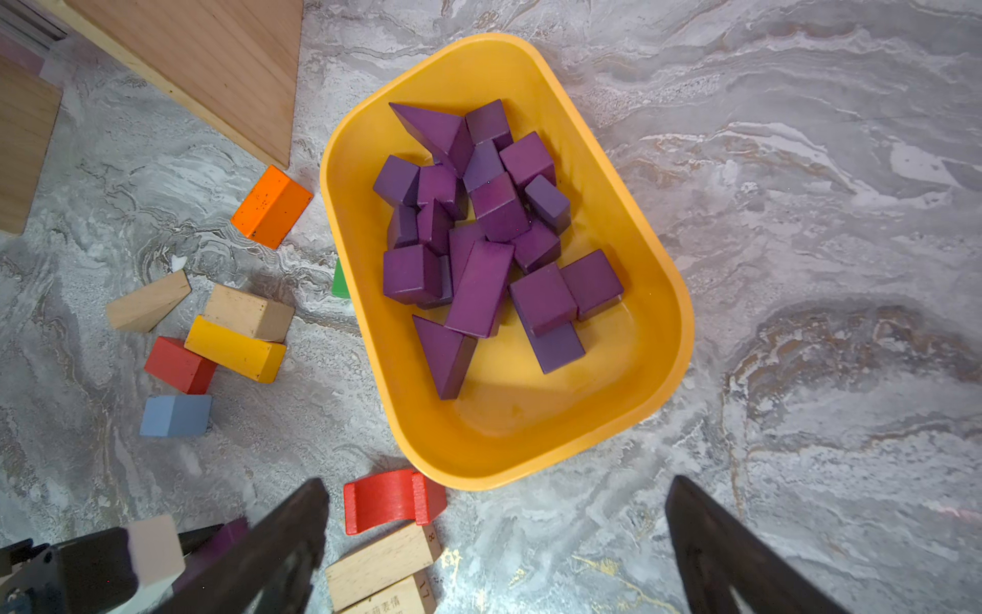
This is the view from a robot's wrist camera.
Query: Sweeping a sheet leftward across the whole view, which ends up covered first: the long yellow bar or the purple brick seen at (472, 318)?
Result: The purple brick.
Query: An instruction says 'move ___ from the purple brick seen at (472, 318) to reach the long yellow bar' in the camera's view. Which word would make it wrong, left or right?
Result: Right.
